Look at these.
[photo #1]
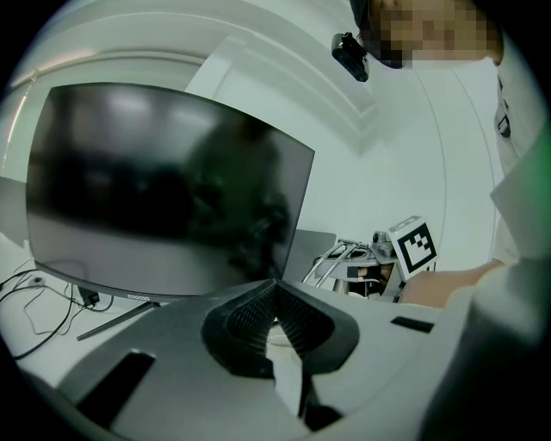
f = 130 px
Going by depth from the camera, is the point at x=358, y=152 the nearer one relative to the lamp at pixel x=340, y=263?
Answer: No.
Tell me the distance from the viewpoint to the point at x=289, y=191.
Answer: 262 millimetres or so.
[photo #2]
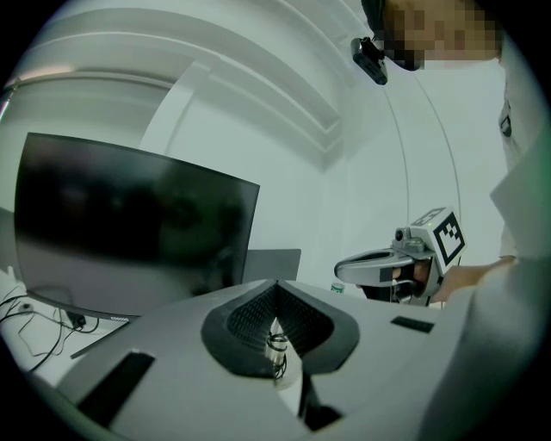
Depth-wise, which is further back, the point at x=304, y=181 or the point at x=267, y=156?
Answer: The point at x=304, y=181 is the more distant one.
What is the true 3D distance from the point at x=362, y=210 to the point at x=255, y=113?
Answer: Roughly 819 millimetres in a straight line.
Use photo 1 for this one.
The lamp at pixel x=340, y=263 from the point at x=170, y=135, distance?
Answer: ~319 millimetres
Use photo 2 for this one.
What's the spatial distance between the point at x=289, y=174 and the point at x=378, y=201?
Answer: About 561 millimetres, straight-line.
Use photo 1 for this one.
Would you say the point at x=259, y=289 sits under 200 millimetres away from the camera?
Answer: Yes.
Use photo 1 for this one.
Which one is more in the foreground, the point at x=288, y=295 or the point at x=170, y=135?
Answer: The point at x=288, y=295 is the nearer one.
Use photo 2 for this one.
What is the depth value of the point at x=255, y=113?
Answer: About 528 millimetres.
